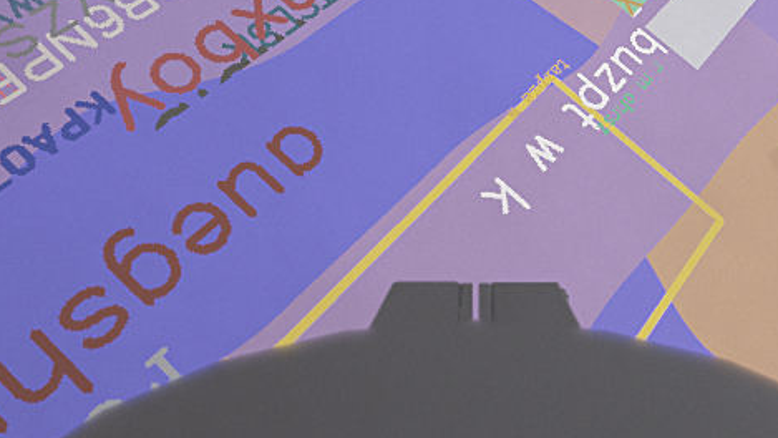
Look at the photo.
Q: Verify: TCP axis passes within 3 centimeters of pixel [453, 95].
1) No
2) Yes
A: 2
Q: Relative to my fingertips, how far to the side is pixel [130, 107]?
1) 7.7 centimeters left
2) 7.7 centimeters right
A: 1
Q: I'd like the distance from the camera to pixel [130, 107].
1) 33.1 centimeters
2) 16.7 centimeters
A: 2
